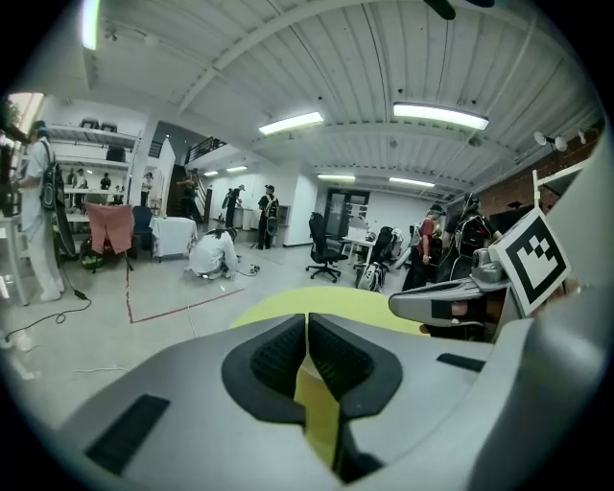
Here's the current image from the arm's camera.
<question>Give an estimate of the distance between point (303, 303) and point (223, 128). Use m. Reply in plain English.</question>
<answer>4.39m</answer>
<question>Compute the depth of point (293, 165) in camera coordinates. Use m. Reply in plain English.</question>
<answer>That's 4.50m.</answer>
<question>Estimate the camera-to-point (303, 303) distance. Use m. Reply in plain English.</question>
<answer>Its depth is about 0.38m.</answer>
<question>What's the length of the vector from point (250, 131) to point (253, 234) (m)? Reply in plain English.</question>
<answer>Roughly 3.04m.</answer>
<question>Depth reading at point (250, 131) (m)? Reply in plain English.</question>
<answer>About 3.04m.</answer>
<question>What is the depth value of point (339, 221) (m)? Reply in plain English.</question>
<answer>Its depth is about 5.40m.</answer>
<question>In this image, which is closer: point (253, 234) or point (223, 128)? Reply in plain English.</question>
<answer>point (223, 128)</answer>
